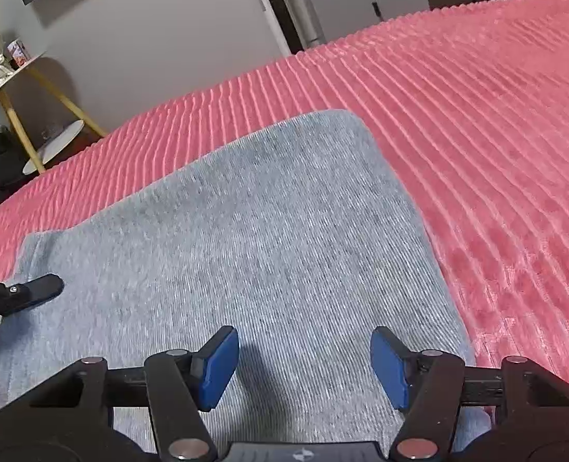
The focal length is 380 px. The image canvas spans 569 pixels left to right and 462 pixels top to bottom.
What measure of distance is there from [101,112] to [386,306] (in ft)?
6.516

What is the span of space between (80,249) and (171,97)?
171.7 cm

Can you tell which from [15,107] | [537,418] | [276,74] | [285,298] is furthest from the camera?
[15,107]

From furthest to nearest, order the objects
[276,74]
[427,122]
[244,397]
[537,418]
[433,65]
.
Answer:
[276,74], [433,65], [427,122], [244,397], [537,418]

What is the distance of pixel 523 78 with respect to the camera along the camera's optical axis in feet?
0.916

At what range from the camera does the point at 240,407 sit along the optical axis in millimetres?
138

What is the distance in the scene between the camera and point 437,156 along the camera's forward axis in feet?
0.809

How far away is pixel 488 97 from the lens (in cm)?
27.5

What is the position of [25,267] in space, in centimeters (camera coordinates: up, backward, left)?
(-2.4, -23.5, 18.7)

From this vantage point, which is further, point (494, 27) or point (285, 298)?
point (494, 27)

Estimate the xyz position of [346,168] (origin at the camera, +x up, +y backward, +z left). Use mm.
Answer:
(33, -200, -32)

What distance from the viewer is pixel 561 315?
0.143 m

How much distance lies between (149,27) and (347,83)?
156.4 cm

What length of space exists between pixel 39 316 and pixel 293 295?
0.165 m

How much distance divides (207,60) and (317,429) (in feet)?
5.946

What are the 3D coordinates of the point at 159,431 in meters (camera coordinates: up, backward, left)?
(-0.036, -0.062, 0.023)

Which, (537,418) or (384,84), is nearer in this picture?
(537,418)

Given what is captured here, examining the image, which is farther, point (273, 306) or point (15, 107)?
point (15, 107)

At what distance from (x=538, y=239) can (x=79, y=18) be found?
1.961 meters

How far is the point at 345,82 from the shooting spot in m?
0.368

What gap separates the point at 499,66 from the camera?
0.303 meters

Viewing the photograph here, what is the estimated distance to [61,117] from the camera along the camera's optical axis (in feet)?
5.562

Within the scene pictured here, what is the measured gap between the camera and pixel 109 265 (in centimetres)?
22.0
